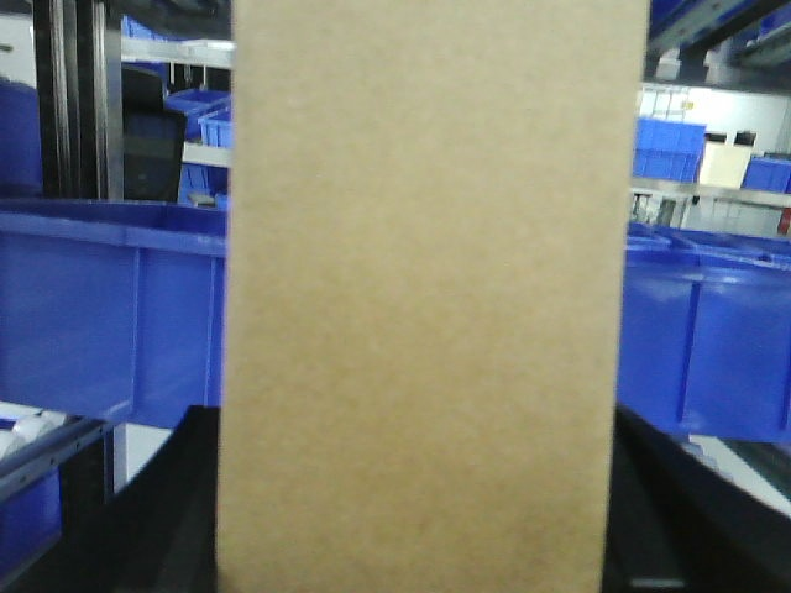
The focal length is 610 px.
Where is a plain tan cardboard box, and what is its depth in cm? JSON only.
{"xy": [433, 298], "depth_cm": 7.7}
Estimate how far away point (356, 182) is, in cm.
7.6
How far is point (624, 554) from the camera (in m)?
0.079
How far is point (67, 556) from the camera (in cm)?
6.7
